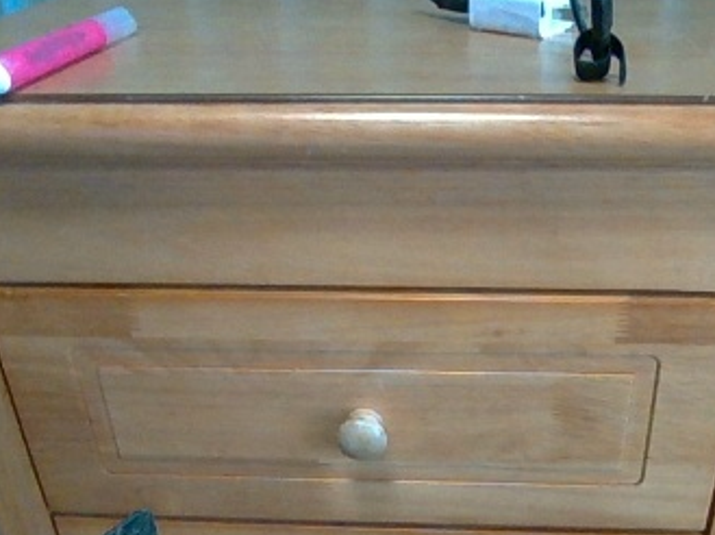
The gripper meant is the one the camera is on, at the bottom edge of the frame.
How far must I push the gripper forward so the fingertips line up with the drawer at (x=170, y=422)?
0.311 metres
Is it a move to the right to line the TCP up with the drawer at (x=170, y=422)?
no
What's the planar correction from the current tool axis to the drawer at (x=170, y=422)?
left 0.151 metres; down 0.208 metres
